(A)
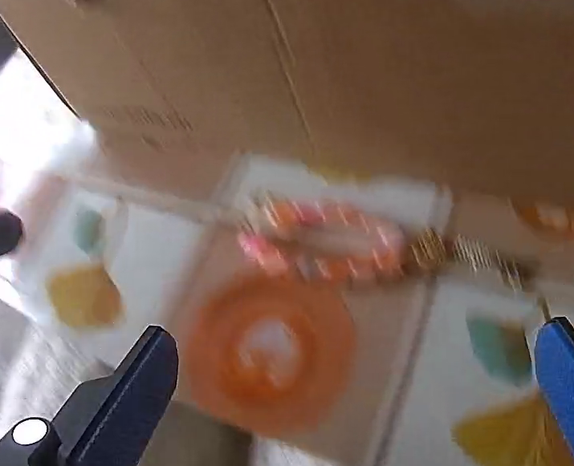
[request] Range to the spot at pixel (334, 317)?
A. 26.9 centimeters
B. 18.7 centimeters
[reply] B
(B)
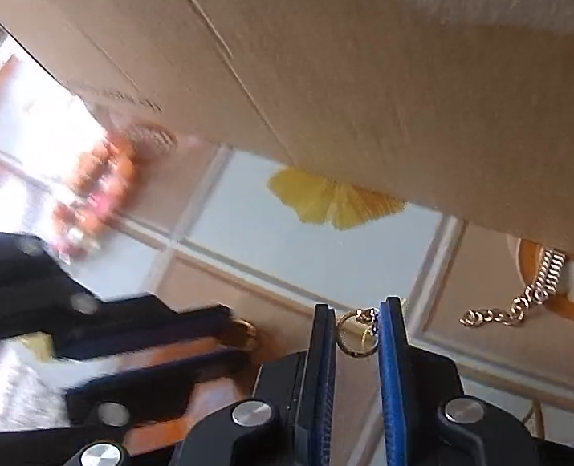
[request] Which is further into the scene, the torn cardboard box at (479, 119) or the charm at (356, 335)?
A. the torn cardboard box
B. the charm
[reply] B
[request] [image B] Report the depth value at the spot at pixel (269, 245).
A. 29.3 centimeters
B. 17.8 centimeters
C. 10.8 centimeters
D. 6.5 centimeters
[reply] B
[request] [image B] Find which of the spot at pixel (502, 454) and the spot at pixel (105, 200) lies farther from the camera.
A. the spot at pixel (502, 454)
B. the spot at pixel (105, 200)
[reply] B
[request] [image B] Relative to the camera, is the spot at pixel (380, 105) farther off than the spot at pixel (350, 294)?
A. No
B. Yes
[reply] A
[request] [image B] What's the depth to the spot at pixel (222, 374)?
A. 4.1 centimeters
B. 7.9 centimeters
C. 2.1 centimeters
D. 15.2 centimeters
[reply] D
